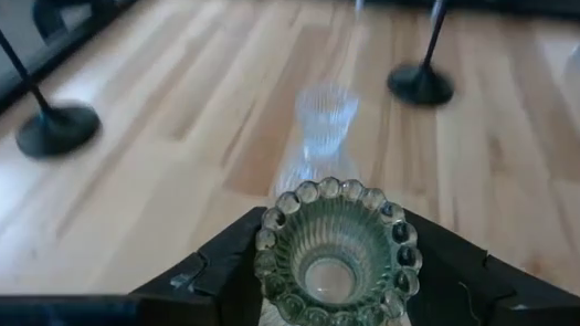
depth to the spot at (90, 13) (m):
0.467
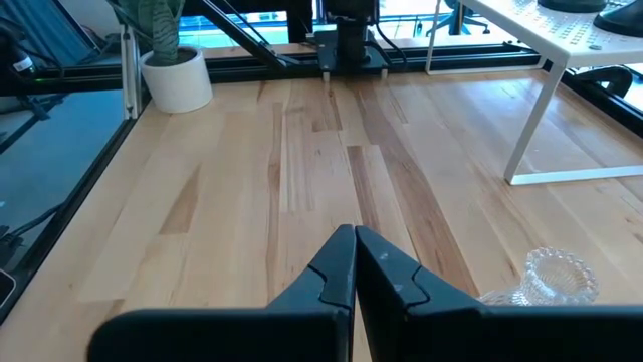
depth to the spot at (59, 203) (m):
0.370
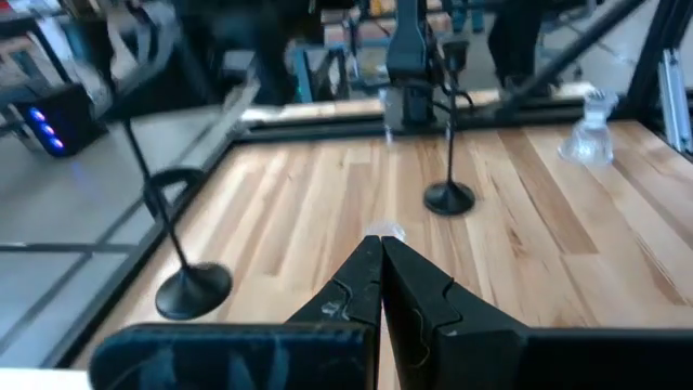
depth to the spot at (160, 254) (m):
0.477
